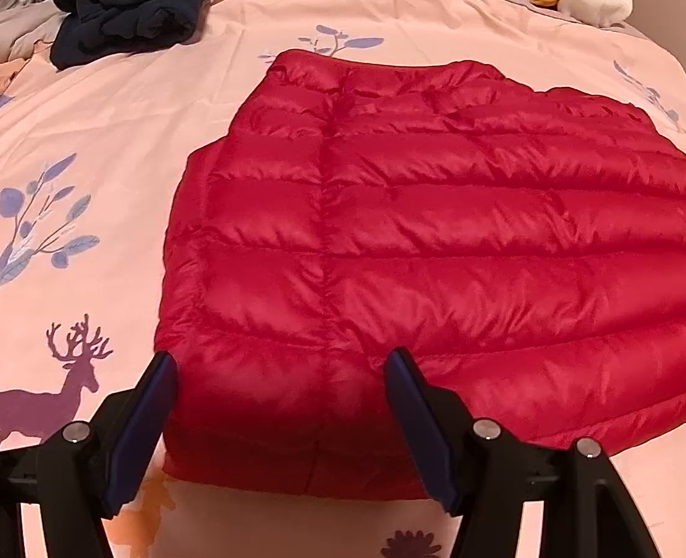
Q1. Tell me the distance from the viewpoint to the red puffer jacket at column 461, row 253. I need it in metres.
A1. approximately 0.135 metres

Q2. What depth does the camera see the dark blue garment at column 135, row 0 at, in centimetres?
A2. approximately 37.0 centimetres

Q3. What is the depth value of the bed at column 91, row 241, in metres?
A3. approximately 0.221 metres

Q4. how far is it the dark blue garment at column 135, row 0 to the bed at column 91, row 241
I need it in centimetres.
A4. approximately 41.5 centimetres

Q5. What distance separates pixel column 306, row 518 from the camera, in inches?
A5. approximately 5.3 inches

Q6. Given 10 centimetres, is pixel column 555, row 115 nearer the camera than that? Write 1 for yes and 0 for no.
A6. 0

